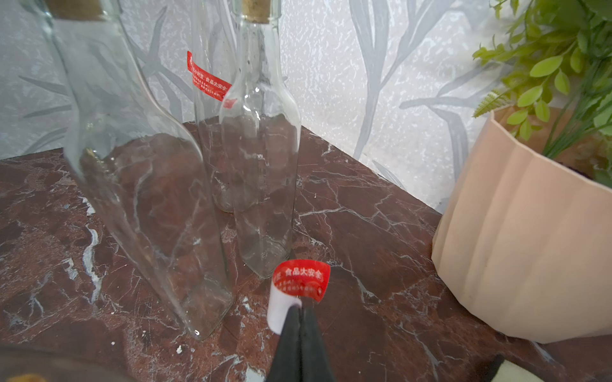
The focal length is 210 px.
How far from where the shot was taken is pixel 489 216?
7.88 inches

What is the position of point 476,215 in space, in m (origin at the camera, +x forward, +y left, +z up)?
(0.214, -0.177, -0.021)

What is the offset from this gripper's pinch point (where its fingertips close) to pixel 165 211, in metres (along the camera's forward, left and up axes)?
(0.032, 0.080, 0.040)

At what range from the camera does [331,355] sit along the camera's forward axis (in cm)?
21.6

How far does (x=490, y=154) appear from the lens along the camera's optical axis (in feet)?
0.656

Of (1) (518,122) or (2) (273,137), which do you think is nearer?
(2) (273,137)

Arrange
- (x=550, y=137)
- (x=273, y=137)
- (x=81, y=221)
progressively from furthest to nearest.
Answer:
(x=81, y=221) > (x=550, y=137) > (x=273, y=137)

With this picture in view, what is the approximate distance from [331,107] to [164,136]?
18.72 inches

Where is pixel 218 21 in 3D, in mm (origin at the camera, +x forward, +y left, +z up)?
(214, 81, 159)

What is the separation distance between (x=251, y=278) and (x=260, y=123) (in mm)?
188

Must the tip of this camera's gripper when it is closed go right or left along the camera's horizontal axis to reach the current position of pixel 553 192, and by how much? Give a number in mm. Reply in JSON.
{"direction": "right", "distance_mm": 182}

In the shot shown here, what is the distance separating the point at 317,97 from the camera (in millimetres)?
557

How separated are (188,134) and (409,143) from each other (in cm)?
40.5

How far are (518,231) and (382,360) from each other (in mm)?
166

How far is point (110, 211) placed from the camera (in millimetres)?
115

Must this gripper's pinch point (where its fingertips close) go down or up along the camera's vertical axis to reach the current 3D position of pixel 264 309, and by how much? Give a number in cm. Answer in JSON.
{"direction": "down", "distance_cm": 7.3}

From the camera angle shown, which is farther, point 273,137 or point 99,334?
point 99,334

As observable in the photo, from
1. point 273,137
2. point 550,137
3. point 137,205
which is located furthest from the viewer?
point 550,137

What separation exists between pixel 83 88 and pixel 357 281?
28.9 cm

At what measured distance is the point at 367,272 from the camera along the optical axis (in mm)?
286

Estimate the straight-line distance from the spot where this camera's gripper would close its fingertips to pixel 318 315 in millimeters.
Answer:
168

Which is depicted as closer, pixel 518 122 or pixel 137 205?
pixel 137 205

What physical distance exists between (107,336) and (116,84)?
240 millimetres

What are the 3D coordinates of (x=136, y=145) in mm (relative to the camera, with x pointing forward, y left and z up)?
(106, 80, 21)

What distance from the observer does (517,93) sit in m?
0.276

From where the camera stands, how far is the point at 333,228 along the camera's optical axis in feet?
1.107

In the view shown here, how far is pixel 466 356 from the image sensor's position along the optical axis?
0.224 metres
